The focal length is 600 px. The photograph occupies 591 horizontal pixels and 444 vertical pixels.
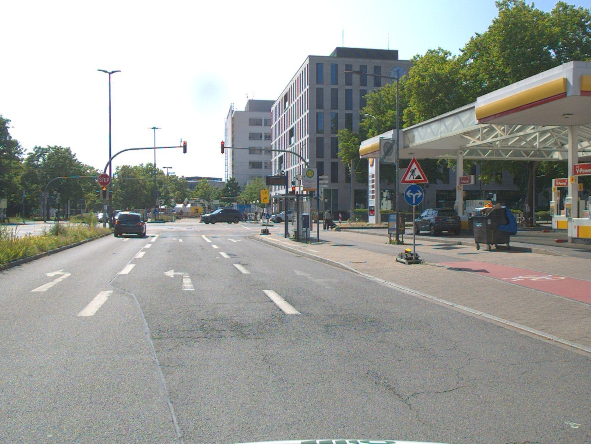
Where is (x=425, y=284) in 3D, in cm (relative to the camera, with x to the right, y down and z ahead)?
(294, 134, 1342)

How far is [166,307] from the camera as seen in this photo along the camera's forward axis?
390 inches

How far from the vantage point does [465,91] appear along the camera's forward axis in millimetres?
51841

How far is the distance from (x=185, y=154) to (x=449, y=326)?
39.2 metres

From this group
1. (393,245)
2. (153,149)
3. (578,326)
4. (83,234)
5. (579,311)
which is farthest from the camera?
(153,149)

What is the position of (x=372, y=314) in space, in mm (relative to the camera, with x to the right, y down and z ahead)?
(1235, 1410, 9519)

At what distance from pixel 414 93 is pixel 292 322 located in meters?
48.6

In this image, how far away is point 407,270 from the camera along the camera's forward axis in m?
16.0

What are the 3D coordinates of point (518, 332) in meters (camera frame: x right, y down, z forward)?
(3.03, 1.44, 8.04)

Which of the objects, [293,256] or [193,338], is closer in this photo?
[193,338]

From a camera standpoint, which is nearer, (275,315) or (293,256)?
(275,315)

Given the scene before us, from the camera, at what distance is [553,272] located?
46.6 ft

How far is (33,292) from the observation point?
37.6 ft

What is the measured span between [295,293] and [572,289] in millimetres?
5452

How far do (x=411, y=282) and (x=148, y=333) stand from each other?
7.62 m

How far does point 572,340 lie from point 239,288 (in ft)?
22.7

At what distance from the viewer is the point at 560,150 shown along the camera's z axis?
3805 centimetres

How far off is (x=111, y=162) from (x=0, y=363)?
133ft

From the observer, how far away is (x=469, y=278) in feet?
45.2

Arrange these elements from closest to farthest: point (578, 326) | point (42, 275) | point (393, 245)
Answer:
1. point (578, 326)
2. point (42, 275)
3. point (393, 245)

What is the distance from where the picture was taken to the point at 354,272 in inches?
655

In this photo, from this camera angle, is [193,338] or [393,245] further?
[393,245]

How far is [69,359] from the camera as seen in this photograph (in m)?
6.37
